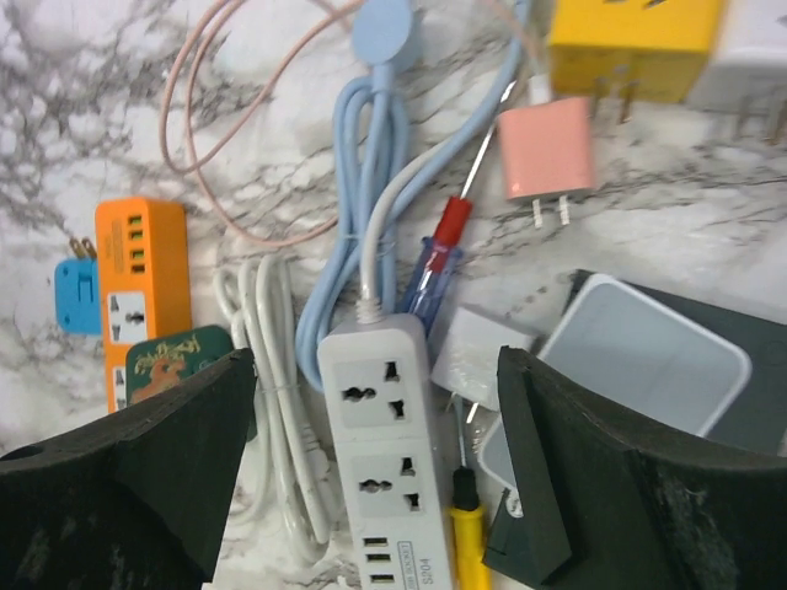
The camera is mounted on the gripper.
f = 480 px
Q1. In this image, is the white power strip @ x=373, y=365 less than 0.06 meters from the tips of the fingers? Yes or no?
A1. No

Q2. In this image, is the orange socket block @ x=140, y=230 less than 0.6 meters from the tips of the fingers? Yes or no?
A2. Yes

